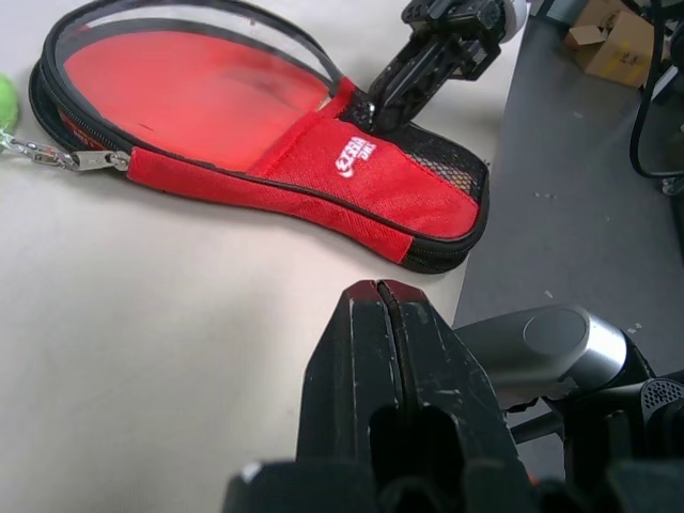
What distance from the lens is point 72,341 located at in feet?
0.521

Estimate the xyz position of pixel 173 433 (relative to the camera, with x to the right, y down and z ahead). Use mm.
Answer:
(-59, 62, 148)

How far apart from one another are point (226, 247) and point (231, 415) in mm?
79

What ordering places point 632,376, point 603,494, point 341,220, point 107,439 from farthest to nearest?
point 632,376 → point 341,220 → point 107,439 → point 603,494

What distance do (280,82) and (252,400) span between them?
0.665ft

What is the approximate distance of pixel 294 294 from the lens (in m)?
0.195

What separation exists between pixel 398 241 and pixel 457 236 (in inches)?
1.34

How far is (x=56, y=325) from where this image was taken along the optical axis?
161 mm

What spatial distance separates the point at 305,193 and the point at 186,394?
0.342 feet

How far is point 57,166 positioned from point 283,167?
0.362 feet

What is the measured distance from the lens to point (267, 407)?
16.1 cm

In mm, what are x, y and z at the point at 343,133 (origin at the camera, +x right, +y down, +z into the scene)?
(2, -71, 239)

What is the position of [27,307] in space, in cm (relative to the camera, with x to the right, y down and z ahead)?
(-12.2, 1.9, 16.3)

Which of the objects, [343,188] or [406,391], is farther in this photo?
[343,188]

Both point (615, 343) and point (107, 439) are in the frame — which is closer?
point (107, 439)

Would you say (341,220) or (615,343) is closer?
(341,220)

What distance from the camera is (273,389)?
165 mm

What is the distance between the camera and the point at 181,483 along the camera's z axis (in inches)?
5.52

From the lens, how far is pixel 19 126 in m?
0.214

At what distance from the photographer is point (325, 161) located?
22.3 centimetres

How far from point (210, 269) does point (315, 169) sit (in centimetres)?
7.4

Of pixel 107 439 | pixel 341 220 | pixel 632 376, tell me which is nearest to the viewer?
pixel 107 439

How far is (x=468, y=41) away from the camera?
0.848 ft
